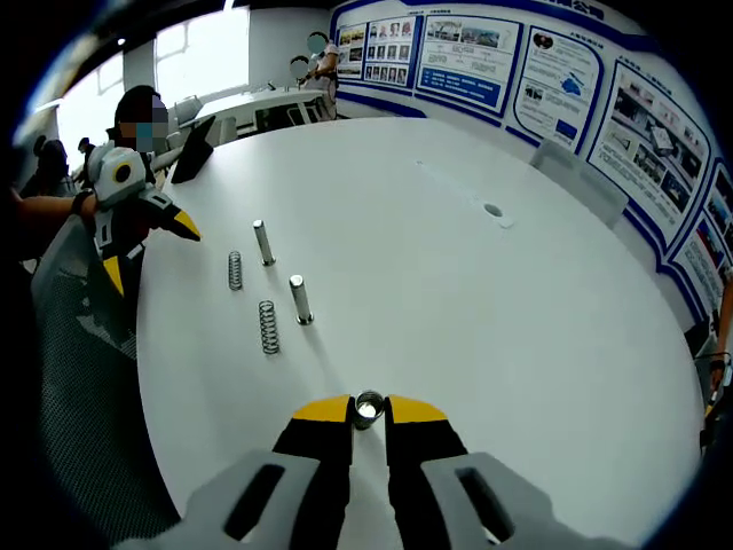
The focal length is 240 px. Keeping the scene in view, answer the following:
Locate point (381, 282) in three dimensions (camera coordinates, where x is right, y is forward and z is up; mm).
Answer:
(12, 267, 0)

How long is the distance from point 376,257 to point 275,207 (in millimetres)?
186

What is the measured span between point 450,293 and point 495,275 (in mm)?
82

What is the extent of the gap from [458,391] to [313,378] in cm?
13.0

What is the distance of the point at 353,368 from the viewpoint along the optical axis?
20.1 cm

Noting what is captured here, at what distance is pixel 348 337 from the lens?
0.722 feet

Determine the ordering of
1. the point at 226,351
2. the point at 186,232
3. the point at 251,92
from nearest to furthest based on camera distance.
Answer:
the point at 226,351, the point at 186,232, the point at 251,92

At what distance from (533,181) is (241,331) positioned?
2.697 feet

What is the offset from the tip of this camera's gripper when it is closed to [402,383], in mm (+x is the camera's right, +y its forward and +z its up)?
(23, 70, -25)

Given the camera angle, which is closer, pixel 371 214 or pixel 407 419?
pixel 407 419

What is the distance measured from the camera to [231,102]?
1.604 meters

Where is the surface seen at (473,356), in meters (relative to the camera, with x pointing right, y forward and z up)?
(0.101, 0.216, -0.073)

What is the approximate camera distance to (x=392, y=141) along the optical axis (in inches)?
23.64

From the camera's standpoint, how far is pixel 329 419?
7.7 cm

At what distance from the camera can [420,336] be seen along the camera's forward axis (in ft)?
0.747

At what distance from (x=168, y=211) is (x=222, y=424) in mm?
251

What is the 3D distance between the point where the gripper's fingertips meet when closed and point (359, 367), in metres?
0.080

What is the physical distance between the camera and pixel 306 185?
0.395m

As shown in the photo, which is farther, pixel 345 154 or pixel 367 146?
pixel 367 146

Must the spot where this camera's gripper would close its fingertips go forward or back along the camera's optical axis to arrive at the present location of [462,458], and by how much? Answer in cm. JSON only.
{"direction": "back", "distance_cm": 7.3}

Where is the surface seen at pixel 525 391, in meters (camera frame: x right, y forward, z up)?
(0.157, 0.192, -0.111)

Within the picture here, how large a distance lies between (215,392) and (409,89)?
3.191 metres

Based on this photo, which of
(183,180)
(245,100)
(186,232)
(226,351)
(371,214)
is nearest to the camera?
(226,351)

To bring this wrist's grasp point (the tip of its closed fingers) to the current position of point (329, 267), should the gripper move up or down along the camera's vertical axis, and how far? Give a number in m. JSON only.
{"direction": "up", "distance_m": 0.079}

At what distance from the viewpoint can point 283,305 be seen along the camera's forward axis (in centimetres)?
23.5

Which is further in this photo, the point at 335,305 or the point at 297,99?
the point at 297,99

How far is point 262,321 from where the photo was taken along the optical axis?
218 mm
